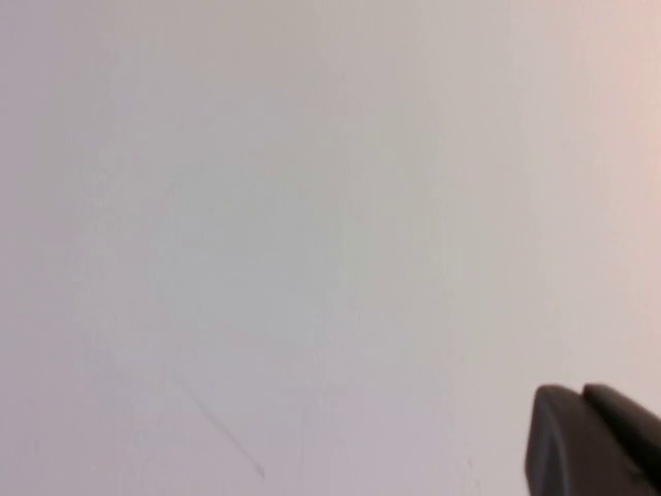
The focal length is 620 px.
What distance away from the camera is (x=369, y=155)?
18.42 inches

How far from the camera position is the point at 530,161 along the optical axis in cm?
46.8

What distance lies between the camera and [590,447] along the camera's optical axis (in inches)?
3.60

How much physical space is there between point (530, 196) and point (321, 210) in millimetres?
156

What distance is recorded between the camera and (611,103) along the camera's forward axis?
466 mm

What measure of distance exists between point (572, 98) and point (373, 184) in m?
0.159

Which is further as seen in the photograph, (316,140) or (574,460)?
(316,140)

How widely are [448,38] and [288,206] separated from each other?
17.0cm

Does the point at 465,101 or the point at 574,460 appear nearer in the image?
the point at 574,460

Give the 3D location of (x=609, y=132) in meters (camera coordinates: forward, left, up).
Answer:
(0.467, -0.208, 0.095)

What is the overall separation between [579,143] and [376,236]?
165 mm

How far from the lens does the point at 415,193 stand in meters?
0.468

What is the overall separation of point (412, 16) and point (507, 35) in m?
0.071

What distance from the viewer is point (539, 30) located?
46.2 cm

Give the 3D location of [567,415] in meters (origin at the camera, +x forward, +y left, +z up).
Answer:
(0.101, -0.038, -0.025)

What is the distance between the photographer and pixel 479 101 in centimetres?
46.6

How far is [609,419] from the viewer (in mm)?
100

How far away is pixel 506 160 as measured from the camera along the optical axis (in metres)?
0.468

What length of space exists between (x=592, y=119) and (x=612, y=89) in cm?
2.6

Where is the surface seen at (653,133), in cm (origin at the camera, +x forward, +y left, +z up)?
(46.7, -24.0, 9.4)

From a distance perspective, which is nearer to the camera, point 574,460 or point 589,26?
point 574,460
